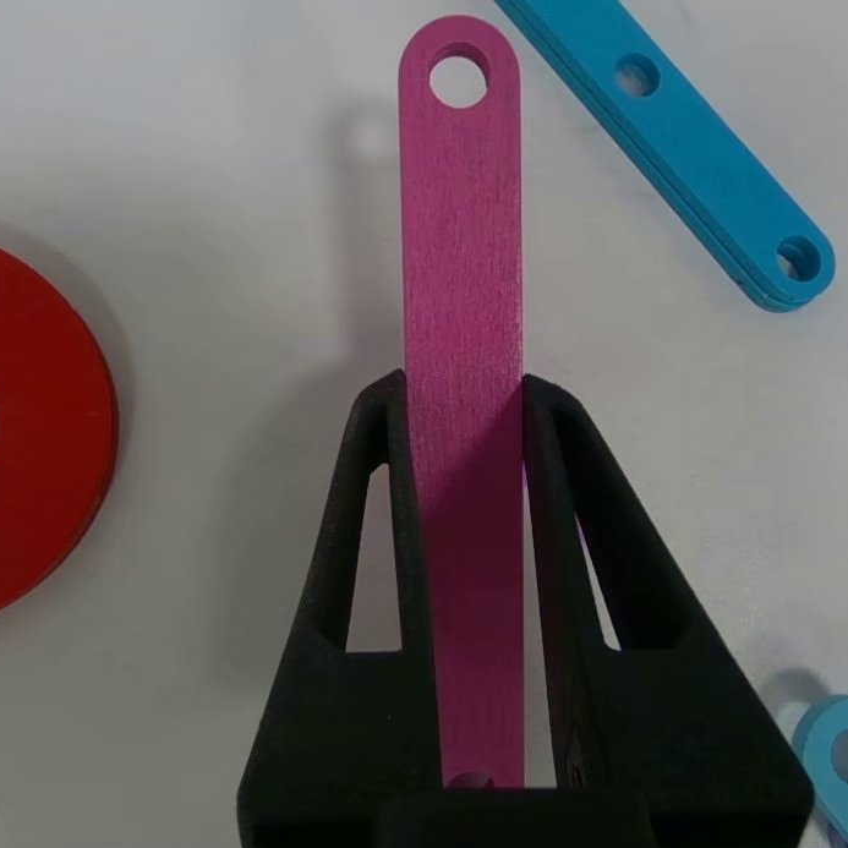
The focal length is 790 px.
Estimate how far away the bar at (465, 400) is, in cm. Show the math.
Actual span ≈ 1.7 cm
Edges: (406, 401), (520, 400)
Span in pixels = sqrt((520 - 406)^2 + (401 - 400)^2) = 114 px
Depth = focal length * actual span / span in pixels = 790 * 1.7 / 114 = 11.8 cm
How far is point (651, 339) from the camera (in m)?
0.161
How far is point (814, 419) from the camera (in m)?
0.164
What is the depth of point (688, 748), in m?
0.069
